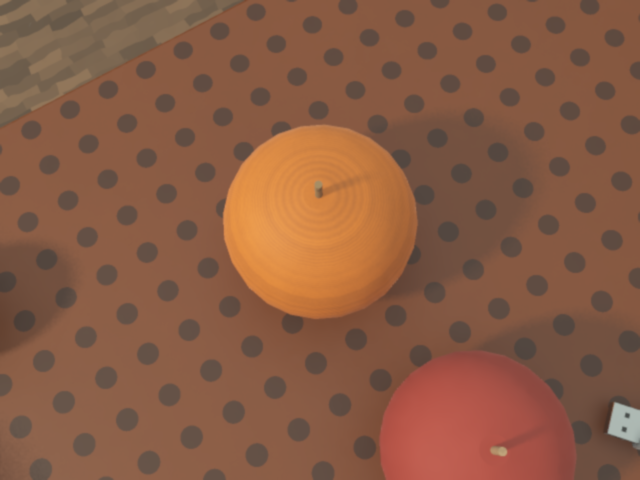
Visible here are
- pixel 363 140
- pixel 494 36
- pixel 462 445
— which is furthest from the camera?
pixel 494 36

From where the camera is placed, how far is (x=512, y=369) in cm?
22.9

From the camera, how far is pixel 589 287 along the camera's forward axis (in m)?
0.284

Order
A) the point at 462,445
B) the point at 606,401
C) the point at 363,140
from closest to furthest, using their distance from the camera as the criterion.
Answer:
the point at 462,445
the point at 363,140
the point at 606,401

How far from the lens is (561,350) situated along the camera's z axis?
0.278m

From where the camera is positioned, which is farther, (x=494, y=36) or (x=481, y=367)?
(x=494, y=36)

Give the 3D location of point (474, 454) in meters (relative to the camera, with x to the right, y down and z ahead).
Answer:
(0.046, 0.064, 0.212)

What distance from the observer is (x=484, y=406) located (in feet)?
0.712

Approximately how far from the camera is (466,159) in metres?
0.298

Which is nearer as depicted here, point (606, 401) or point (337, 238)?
point (337, 238)

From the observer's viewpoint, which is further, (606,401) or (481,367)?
(606,401)

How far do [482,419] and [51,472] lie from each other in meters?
0.164

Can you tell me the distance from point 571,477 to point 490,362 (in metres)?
0.043

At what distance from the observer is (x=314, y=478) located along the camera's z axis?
26.8 cm

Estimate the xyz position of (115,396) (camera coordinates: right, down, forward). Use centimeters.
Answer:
(-7.9, 6.1, 27.6)

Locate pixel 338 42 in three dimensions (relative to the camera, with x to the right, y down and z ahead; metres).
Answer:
(0.008, -0.087, 0.312)

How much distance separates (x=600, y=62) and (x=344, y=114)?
11.3 centimetres

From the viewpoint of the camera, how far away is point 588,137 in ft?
0.984

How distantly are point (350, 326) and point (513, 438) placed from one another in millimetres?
86

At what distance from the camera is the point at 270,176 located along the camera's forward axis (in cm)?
23.3

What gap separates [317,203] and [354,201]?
0.012 m

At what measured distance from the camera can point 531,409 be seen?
21.9cm

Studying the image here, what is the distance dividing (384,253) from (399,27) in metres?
0.127
